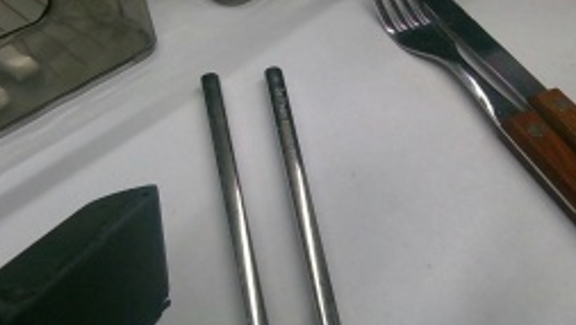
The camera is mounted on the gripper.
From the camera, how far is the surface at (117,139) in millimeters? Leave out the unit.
177
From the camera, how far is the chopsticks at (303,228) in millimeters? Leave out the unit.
150
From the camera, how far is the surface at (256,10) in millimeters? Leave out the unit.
225
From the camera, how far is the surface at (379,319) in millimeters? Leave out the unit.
132
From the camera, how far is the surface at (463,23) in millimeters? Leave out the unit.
210
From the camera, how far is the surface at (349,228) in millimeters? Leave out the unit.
151
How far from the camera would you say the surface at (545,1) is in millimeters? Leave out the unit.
231
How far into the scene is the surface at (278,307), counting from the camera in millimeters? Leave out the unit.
136
